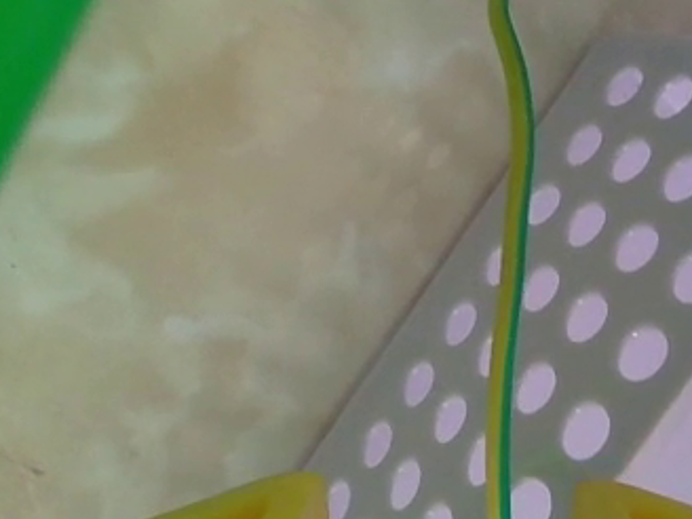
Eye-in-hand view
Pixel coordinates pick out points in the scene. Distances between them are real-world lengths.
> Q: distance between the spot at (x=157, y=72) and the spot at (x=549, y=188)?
7.8 centimeters.
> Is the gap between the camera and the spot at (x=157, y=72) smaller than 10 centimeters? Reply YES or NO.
NO.
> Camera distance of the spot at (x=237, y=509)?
8.4 centimeters.
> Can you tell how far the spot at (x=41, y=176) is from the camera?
15.2 centimeters.
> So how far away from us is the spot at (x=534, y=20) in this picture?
17.6 centimeters.
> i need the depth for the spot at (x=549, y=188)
16.3 centimeters.
